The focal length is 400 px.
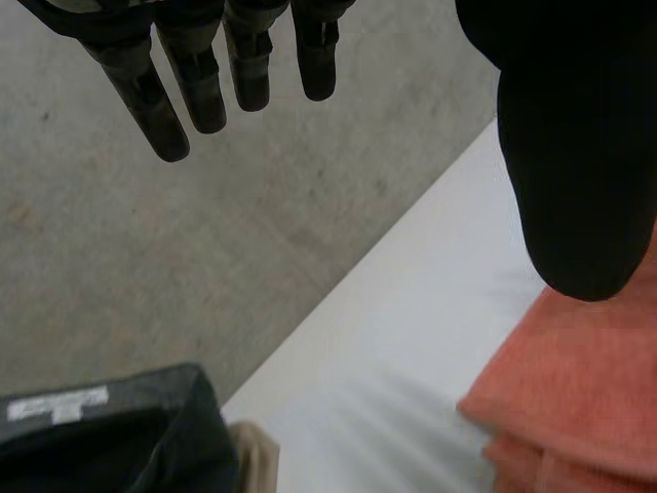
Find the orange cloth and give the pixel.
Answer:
(575,401)

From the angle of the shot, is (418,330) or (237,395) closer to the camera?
(418,330)

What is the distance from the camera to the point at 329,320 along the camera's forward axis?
620 millimetres

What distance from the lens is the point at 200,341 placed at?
0.64 meters

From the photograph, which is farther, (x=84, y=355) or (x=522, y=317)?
(x=84, y=355)

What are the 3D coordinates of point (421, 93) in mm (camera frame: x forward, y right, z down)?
(800, 183, -311)

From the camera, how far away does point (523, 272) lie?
0.38 m

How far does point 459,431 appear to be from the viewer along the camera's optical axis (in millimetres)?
293

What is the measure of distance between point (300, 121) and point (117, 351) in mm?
473

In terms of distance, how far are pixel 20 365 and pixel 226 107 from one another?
0.48 meters

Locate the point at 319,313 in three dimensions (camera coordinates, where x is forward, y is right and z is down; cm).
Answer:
(67.5, -1.6, 10.7)

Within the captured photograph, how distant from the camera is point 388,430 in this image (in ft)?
1.12

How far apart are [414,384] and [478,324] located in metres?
0.08

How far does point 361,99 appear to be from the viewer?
29.58 inches

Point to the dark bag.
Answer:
(154, 443)

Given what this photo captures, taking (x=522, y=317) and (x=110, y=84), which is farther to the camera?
(x=110, y=84)

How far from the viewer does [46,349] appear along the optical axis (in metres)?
0.56

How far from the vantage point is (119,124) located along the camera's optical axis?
1.970 feet

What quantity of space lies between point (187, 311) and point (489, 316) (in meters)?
0.46
